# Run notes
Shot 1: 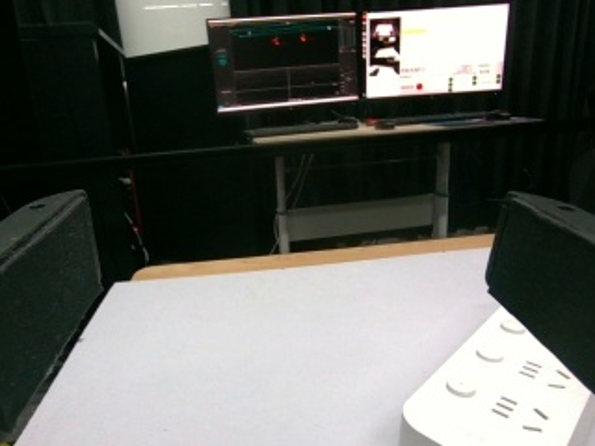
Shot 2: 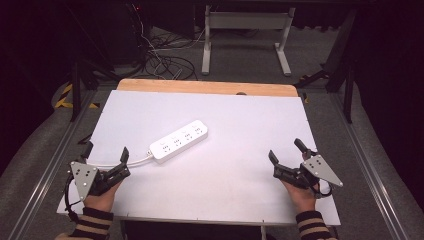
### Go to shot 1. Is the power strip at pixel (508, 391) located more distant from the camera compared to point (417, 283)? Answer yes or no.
no

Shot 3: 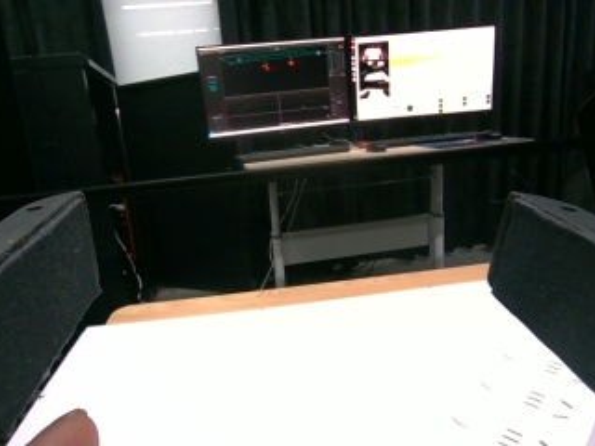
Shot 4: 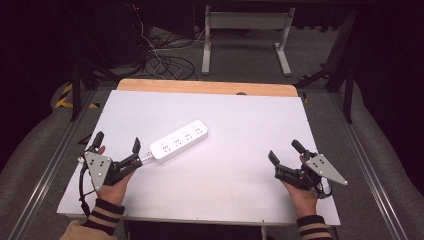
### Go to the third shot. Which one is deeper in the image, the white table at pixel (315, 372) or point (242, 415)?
white table at pixel (315, 372)

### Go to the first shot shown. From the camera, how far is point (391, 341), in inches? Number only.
13.4

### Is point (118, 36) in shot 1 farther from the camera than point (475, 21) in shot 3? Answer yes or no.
no

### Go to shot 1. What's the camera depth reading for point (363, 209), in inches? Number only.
78.0

